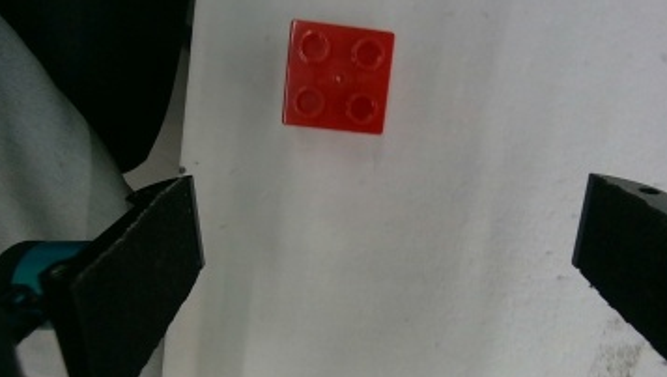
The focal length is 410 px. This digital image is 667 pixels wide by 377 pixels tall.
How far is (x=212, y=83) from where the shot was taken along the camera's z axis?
15.9 cm

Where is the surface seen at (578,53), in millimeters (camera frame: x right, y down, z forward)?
(104, -58, 167)

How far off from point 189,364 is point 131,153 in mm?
151

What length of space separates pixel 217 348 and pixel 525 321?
0.14 m

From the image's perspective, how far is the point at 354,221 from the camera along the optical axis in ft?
0.57

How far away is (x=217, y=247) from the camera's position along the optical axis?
0.566ft

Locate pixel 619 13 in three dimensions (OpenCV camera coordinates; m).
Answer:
(0.121, -0.074, 0.165)

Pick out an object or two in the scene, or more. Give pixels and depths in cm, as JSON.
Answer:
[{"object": "brick", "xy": [339, 75], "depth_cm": 11.7}]

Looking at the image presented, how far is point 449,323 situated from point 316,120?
123mm

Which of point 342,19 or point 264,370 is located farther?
point 264,370

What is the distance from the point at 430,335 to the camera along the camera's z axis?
19.0 centimetres

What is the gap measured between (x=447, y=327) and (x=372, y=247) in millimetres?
54

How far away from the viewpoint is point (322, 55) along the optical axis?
0.11m

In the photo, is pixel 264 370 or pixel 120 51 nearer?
pixel 264 370

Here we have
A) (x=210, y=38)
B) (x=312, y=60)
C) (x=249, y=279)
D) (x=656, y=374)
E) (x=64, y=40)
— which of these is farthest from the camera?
(x=64, y=40)

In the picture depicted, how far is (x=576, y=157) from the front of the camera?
177 millimetres

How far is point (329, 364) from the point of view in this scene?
188 millimetres

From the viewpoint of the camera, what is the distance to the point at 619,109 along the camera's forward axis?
174 millimetres
